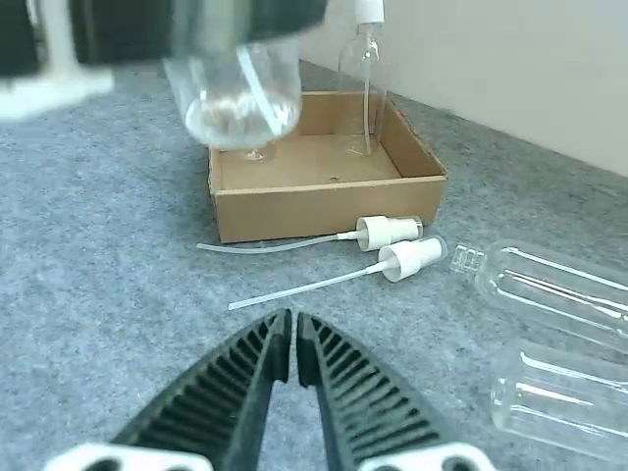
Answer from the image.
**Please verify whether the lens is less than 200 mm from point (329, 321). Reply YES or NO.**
NO

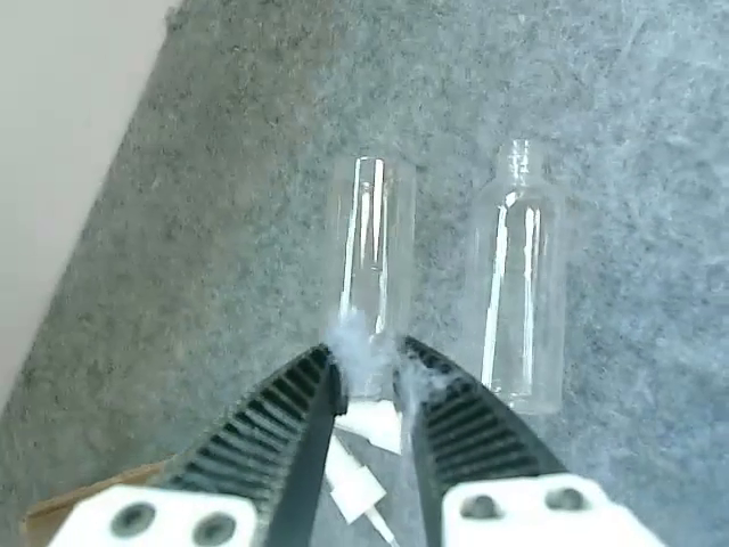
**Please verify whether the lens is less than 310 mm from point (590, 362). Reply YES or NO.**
YES

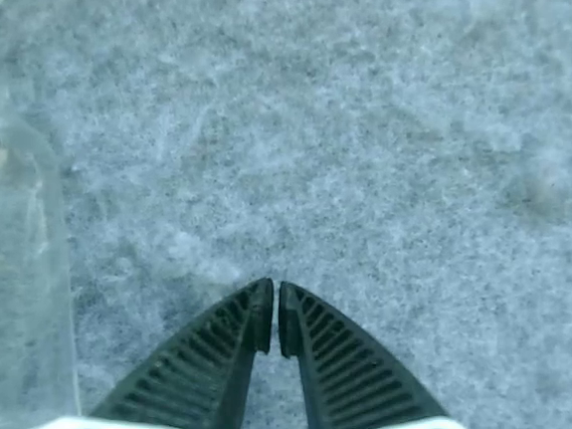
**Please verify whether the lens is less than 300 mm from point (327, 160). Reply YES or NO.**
YES

